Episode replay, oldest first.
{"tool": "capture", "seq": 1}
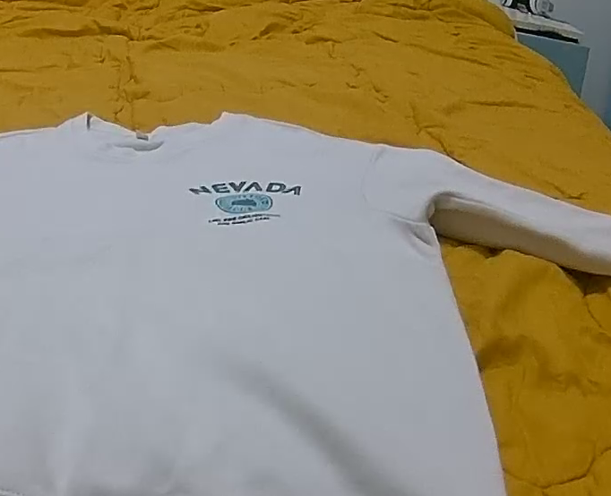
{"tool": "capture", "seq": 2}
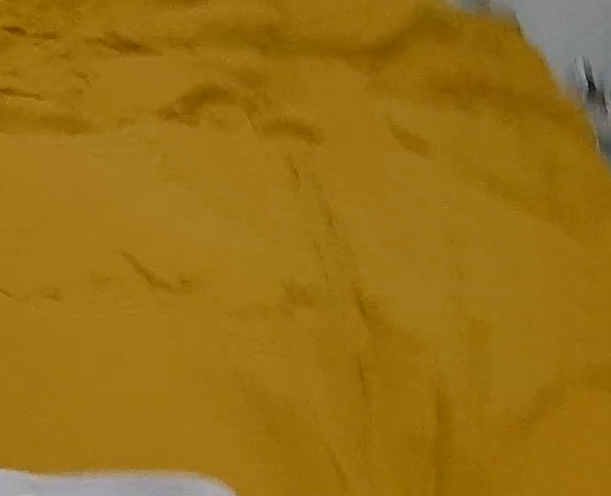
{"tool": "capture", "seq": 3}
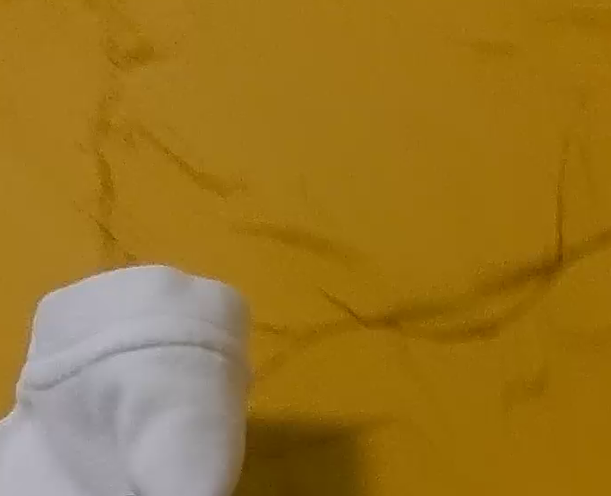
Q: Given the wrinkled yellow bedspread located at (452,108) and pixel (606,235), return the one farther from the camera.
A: The wrinkled yellow bedspread located at (452,108).
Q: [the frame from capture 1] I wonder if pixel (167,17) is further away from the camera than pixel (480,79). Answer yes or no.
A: Yes.
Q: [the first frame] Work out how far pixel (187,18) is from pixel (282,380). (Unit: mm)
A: 1141mm.
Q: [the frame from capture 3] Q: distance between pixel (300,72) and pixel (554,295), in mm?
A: 217mm.
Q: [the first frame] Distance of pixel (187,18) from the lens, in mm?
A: 1311mm.
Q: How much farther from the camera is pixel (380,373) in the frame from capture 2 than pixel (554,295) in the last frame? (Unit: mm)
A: 81mm.
